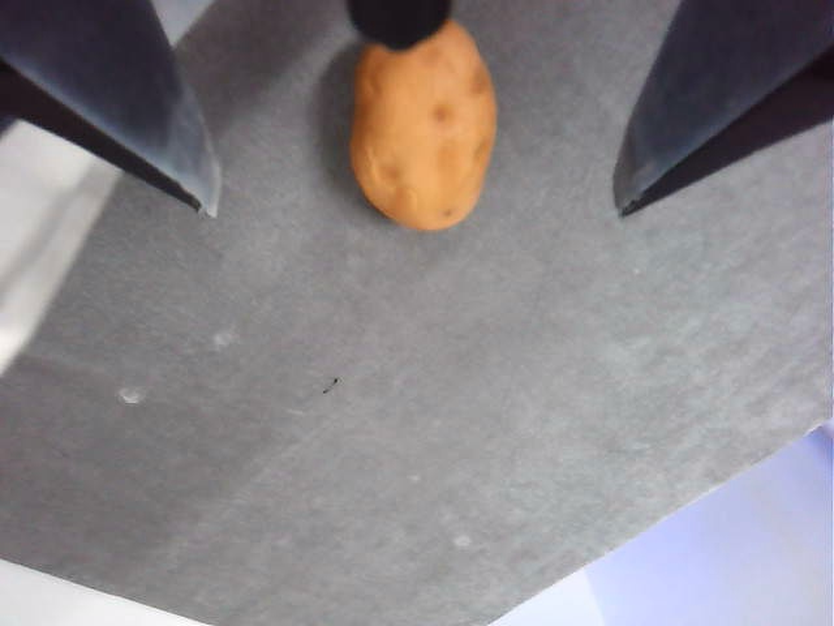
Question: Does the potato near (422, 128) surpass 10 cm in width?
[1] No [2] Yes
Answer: [1]

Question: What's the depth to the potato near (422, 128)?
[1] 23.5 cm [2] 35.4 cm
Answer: [1]

